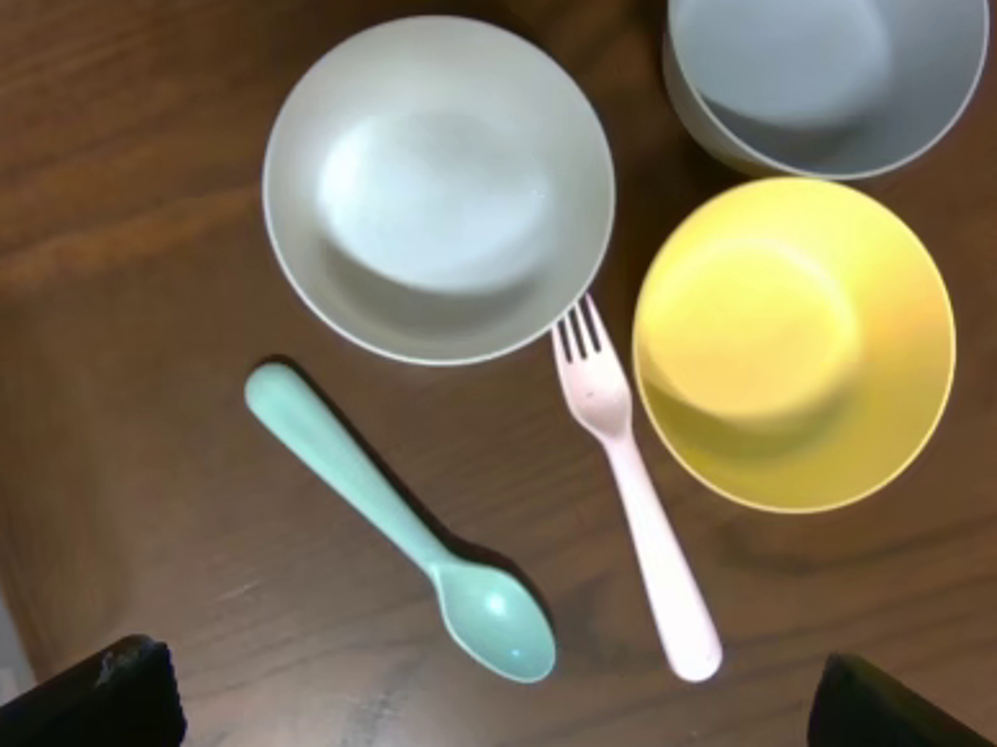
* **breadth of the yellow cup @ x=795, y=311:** 11.5 cm
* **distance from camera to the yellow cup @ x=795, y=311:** 33.7 cm
